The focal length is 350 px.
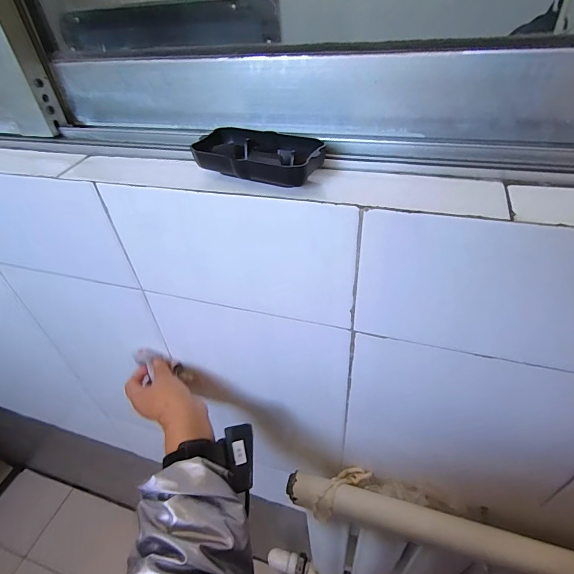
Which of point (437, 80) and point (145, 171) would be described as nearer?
point (437, 80)

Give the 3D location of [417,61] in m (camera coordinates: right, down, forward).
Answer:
(0.101, -0.174, 0.271)

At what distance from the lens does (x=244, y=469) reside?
0.40 meters

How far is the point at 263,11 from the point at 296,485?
2.038ft

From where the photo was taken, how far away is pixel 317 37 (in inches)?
86.38

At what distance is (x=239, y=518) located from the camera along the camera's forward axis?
1.144ft

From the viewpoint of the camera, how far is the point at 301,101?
31.5 centimetres

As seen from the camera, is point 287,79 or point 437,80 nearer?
point 437,80

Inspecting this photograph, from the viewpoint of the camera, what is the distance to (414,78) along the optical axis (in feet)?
0.92

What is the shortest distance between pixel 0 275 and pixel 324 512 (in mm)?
566

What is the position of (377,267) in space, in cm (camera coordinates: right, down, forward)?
(7.5, -1.6, 29.3)

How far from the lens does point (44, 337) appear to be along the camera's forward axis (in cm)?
59.1

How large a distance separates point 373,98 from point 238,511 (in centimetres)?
40.8

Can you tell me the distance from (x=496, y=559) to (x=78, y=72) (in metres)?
0.75

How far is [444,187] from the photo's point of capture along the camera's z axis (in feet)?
0.89

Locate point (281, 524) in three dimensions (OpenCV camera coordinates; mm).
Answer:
(-16, 621, 915)

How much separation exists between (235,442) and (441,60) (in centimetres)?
41.8

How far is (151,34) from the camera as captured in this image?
50.6 centimetres

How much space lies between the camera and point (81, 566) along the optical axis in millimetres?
1323

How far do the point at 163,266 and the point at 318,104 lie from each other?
229 millimetres

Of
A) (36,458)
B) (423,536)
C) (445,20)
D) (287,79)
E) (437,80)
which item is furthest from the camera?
(445,20)

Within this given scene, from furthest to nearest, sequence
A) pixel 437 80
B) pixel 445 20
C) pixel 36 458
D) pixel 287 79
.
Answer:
1. pixel 445 20
2. pixel 36 458
3. pixel 287 79
4. pixel 437 80

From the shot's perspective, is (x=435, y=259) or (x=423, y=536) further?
(x=423, y=536)
